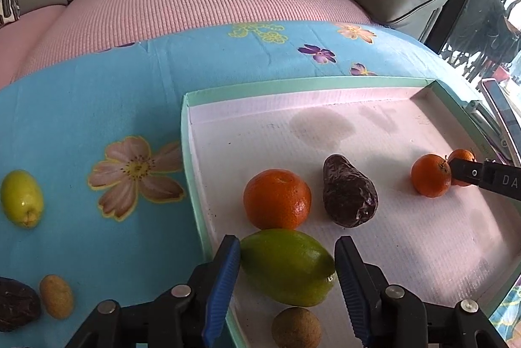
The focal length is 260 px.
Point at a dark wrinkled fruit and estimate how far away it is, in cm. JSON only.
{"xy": [349, 195], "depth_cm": 14.9}
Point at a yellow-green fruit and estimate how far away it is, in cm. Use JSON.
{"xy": [285, 263], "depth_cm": 11.1}
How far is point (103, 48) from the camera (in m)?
0.260
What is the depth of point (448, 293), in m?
0.150
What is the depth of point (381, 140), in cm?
22.4
